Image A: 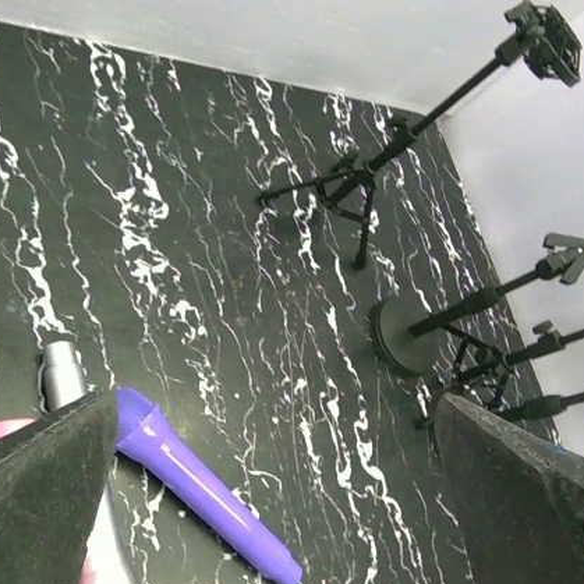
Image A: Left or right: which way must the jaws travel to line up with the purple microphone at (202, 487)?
Left
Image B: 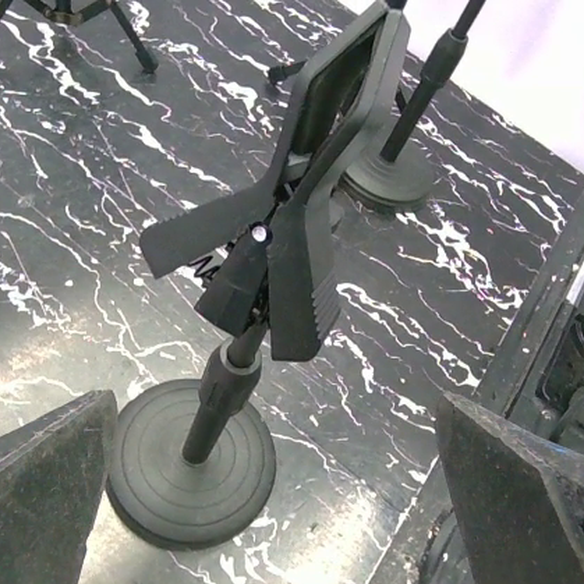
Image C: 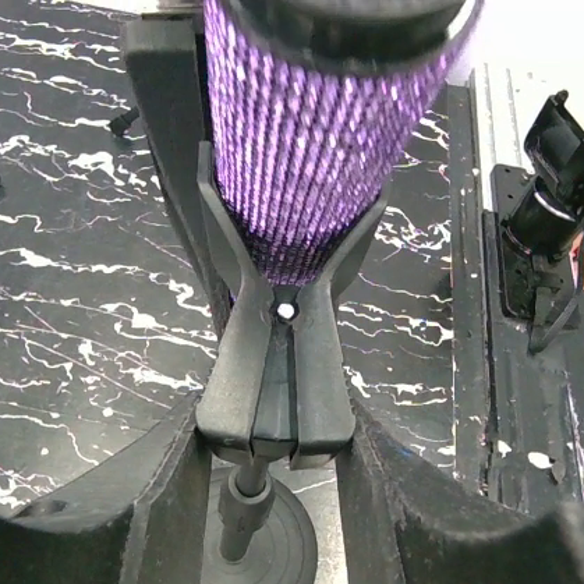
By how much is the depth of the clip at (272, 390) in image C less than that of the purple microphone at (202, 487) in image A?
34.4 centimeters
